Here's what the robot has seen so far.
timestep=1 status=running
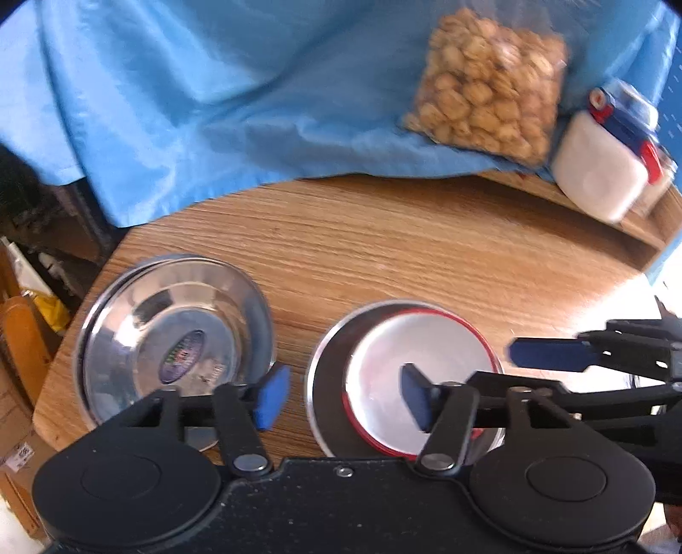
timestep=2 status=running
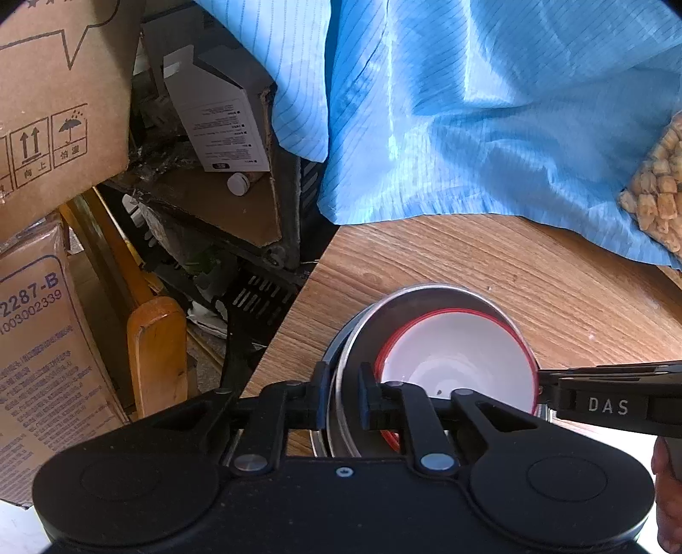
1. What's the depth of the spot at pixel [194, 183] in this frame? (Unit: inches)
12.9 inches
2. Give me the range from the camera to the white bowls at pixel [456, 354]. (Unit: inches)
6.3 inches
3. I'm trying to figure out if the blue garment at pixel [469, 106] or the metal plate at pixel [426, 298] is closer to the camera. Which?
the metal plate
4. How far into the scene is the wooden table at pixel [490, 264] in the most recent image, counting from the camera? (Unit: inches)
10.8 inches
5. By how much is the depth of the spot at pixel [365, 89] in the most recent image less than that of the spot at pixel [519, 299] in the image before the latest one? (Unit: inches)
5.1 inches
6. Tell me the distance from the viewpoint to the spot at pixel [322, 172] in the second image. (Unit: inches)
8.3 inches
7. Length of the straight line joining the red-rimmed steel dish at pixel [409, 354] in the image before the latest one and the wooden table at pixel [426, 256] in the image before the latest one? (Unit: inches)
5.7 inches
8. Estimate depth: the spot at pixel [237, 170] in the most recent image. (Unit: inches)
12.2 inches
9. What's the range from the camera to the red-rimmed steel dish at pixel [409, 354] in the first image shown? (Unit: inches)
7.1 inches
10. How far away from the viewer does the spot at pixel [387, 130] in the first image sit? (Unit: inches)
11.6 inches
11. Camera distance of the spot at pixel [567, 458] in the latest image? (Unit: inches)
2.0 inches
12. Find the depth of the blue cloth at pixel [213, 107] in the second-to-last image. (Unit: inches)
11.3 inches
